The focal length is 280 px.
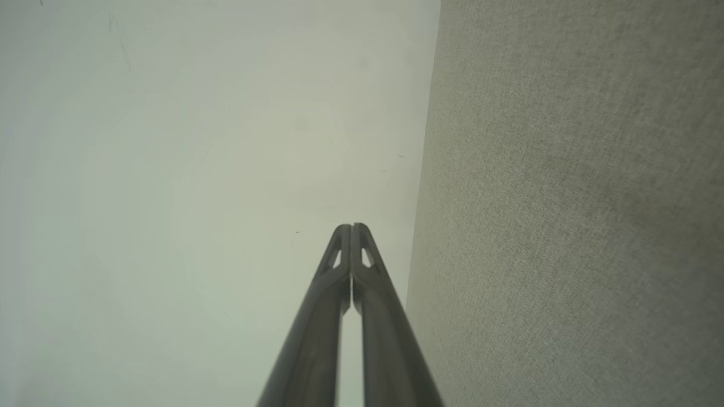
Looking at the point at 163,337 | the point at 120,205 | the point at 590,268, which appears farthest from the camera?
the point at 163,337

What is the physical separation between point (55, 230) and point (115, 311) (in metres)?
0.198

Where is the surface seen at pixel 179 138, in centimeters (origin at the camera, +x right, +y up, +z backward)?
(-30.4, 14.4, -44.8)

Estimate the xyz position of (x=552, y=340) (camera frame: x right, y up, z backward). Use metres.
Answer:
(0.118, -0.072, -0.168)

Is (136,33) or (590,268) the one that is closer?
(590,268)

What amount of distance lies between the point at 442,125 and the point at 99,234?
0.633 metres

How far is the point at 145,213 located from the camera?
0.492 m

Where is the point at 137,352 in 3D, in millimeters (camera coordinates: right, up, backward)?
(-516, -290, -609)

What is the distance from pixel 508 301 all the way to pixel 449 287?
0.349 ft

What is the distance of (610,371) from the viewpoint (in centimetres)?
13.3

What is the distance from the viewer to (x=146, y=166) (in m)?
0.458

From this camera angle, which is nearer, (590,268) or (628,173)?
(628,173)

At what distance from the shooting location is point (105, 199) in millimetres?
477

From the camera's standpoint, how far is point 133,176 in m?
0.462

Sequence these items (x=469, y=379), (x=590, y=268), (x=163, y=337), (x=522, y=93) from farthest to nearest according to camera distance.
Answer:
(x=163, y=337)
(x=469, y=379)
(x=522, y=93)
(x=590, y=268)

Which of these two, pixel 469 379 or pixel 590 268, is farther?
pixel 469 379

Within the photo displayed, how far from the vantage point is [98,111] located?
0.419 metres

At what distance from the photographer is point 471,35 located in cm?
25.1

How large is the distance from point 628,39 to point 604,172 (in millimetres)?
60

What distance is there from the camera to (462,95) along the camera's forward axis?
0.898 feet

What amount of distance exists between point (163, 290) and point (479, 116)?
64.6cm

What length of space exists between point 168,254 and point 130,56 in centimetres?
33.9

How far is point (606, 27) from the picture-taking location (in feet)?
0.406
